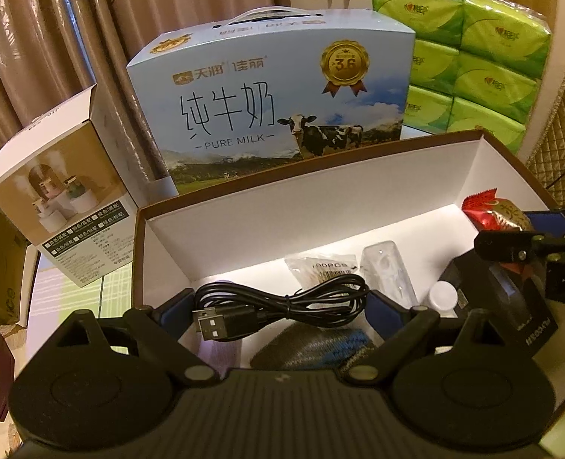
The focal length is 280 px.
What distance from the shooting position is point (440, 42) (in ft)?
0.922

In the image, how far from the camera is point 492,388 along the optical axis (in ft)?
0.143

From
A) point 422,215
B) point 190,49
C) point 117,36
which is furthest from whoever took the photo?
point 117,36

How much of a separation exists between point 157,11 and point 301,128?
98.0 centimetres

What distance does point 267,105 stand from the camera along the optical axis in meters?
0.251

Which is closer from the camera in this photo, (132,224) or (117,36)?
(132,224)

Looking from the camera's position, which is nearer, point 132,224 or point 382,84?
point 382,84

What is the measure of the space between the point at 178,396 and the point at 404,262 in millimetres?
272

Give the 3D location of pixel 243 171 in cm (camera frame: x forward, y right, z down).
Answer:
(31.4, -4.5, -6.6)

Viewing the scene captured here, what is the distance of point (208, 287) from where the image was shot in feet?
0.456

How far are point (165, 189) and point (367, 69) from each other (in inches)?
12.21

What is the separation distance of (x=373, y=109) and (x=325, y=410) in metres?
0.281

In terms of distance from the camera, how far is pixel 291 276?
11.11 inches

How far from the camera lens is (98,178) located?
218mm

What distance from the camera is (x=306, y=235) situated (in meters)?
0.275

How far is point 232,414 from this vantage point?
47mm

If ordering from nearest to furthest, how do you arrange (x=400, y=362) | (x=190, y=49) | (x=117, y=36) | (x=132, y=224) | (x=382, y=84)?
(x=400, y=362) < (x=190, y=49) < (x=382, y=84) < (x=132, y=224) < (x=117, y=36)

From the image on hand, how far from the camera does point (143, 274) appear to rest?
17.4 centimetres

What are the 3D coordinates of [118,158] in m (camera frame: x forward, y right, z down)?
(0.250, -0.171, -0.074)

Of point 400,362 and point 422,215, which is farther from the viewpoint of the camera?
point 422,215

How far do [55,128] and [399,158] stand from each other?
0.317 meters

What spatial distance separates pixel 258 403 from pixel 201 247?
0.210 meters

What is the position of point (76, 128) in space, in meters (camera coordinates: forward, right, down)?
(0.177, -0.173, -0.084)
